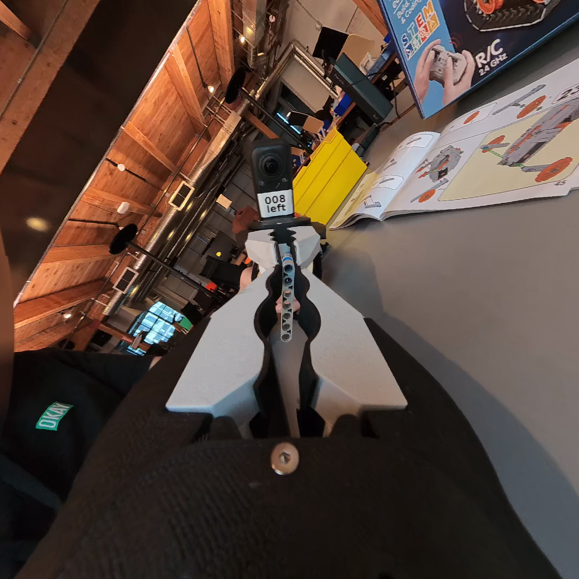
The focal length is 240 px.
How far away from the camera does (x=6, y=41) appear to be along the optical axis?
6.848 feet

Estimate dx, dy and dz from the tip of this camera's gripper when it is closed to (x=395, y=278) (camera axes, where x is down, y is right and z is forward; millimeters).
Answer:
(4, 92, 54)

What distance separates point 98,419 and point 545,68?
562mm

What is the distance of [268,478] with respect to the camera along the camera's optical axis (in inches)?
1.86

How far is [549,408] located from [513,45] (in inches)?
11.25

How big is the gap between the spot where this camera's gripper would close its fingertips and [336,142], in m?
0.42

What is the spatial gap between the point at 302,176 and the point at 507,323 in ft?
1.44

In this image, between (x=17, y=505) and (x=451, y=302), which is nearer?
(x=451, y=302)

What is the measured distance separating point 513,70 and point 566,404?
1.061 ft

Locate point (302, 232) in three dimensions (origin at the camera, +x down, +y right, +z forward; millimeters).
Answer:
(-51, 11, 215)

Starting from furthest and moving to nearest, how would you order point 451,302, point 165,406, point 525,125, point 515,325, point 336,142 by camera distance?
point 336,142 → point 525,125 → point 451,302 → point 515,325 → point 165,406

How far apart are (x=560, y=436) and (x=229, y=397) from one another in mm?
111

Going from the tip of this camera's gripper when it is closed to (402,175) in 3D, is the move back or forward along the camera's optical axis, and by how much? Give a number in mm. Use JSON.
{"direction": "forward", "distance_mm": 145}

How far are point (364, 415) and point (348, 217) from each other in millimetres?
327

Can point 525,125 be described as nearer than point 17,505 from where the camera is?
Yes

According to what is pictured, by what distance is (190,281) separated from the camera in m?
3.08

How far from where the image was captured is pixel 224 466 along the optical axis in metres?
0.05

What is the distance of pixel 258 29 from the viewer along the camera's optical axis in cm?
425.8

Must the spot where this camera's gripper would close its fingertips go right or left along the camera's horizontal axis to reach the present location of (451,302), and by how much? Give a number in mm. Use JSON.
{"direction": "right", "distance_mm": 100}

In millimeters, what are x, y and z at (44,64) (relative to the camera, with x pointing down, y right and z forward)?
(-2002, -2179, 2160)

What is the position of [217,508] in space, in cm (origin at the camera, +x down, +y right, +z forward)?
(3.9, -1.3, 4.4)

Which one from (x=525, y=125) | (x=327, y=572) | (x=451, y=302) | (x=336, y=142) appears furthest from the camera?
(x=336, y=142)

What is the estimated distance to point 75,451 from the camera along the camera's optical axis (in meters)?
0.26

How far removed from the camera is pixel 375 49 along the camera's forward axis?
2036mm

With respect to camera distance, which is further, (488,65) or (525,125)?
(488,65)

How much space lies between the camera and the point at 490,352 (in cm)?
11.4

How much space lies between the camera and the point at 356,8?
4438mm
